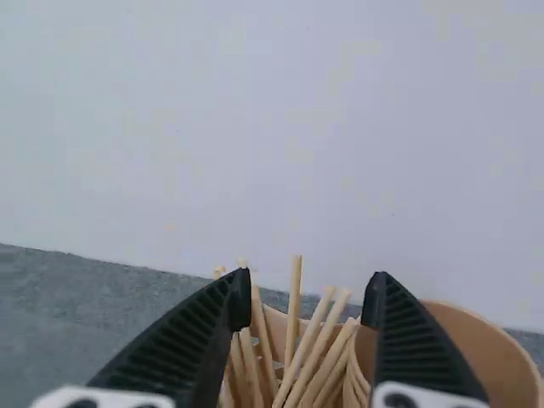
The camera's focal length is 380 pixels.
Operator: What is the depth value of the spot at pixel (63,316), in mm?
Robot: ~383 millimetres
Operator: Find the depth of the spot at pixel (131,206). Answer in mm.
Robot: ~457 millimetres
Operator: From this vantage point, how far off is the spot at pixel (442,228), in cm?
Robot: ~42 centimetres
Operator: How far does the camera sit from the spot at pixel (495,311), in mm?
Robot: ~454 millimetres
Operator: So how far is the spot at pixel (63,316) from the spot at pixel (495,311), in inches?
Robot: ~19 inches
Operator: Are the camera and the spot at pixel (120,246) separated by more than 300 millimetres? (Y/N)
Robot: Y
